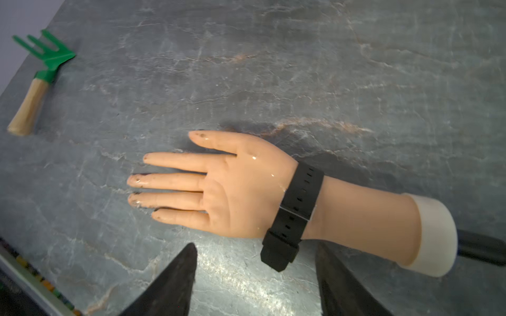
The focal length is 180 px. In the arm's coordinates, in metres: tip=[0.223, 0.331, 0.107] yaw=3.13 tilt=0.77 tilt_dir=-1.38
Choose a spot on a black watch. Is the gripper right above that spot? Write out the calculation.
Black watch: pixel (282, 239)
Where the gripper would land: (264, 243)
Error right in the image ≈ 0.012 m
Error up in the image ≈ 0.003 m
Image right, in the arm's axes = (cos(yaw), sin(yaw)) = (cos(3.13), sin(3.13)) = (-1.000, 0.012)
Image up, in the arm's axes = (-sin(yaw), cos(yaw)) = (-0.012, -1.000)
Move = error right × image right + error up × image up = 0.012 × (-1.000, 0.012) + 0.003 × (-0.012, -1.000) = (-0.012, -0.003) m
New position = tip + move = (0.223, 0.331) + (-0.012, -0.003) = (0.211, 0.328) m
Length of the move = √((-0.012)² + (-0.003)²) = 0.012 m
Lined up (within 0.02 m)? 0.012 < 0.02, so yes
